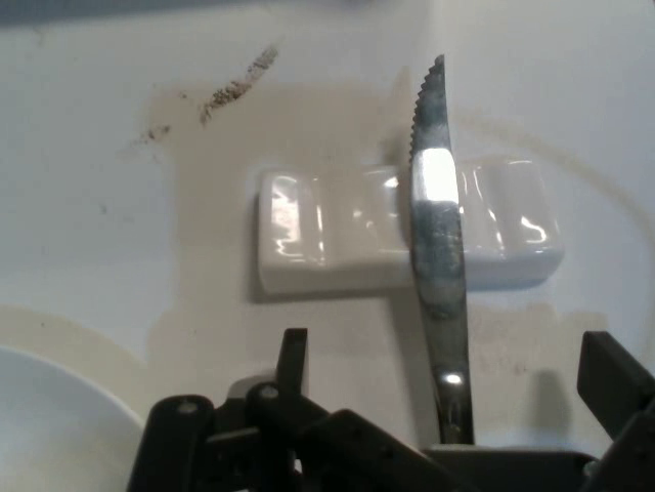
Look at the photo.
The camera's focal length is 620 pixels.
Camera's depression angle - 67°
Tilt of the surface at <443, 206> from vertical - 78°
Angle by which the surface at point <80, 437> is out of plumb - 51°
